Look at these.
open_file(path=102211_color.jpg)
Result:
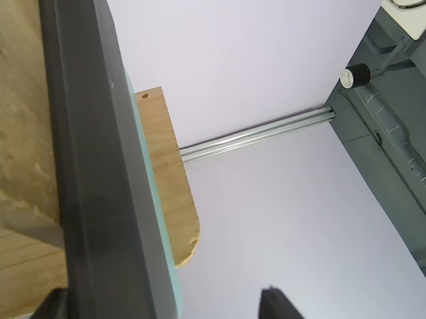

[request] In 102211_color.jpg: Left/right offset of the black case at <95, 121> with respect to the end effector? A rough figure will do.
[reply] 3 centimeters left
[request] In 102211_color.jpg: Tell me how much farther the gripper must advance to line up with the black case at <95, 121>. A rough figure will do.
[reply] 4 centimeters
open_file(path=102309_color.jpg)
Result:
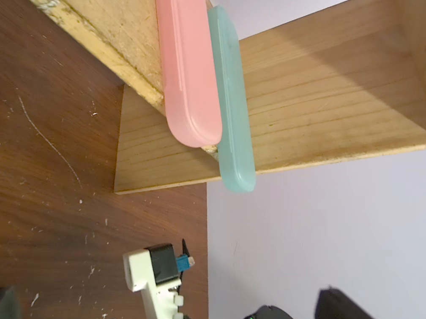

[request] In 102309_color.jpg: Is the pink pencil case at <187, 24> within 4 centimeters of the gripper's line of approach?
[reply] no
